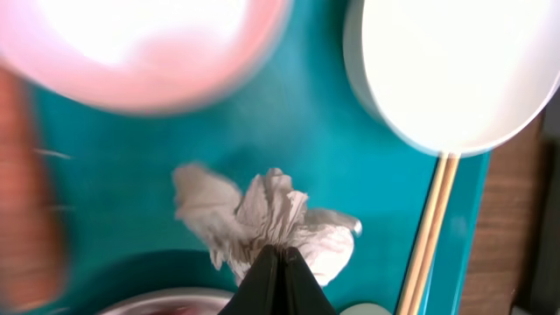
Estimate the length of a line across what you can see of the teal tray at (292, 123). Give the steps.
True size ≈ 22.9 cm
Opposite edges: (46, 159), (426, 155)
Size in pixels = √((426 − 46)² + (159 − 155)²) = 380 px
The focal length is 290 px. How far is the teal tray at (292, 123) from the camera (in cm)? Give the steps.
Depth = focal length × true size / size in pixels = 290 × 22.9 / 380 = 17.5 cm
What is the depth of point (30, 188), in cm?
13.4
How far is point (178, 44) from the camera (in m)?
0.146
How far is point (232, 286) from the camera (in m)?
0.185
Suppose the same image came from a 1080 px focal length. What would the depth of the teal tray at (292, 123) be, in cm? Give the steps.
Depth = focal length × true size / size in pixels = 1080 × 22.9 / 380 = 65.1 cm
